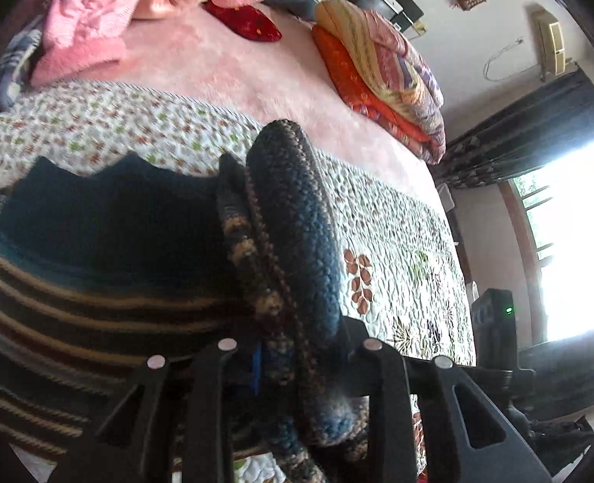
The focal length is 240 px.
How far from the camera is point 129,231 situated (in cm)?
16.3

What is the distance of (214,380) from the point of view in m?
0.060

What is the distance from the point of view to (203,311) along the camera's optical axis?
175 mm

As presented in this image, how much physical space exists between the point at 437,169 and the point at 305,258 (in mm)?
2715

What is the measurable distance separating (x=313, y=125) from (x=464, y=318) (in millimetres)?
715

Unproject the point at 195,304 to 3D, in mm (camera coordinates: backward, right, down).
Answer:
(-174, -81, 50)

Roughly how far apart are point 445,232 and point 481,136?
2.010 m

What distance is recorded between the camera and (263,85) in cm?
37.4

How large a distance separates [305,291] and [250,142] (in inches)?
10.35

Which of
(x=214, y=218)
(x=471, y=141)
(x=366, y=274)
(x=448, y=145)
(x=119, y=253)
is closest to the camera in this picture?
(x=119, y=253)

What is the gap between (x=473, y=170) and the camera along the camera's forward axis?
5.915 ft

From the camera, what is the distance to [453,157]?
2.034 m

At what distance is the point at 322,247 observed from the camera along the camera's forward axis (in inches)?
4.06

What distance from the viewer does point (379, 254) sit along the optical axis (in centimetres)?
39.0

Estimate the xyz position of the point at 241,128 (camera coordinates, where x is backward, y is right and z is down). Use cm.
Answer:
(-29.8, -7.8, -15.7)

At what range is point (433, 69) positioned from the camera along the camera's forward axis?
1400mm

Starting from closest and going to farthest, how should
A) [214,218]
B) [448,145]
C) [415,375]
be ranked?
[415,375]
[214,218]
[448,145]

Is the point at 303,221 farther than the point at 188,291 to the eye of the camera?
No

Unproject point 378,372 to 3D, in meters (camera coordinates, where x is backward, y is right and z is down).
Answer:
(-0.066, 0.026, 0.043)

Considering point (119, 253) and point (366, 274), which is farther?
point (366, 274)

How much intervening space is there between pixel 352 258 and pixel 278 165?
0.835ft

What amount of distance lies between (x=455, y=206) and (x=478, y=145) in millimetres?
730

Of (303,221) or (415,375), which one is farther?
(303,221)
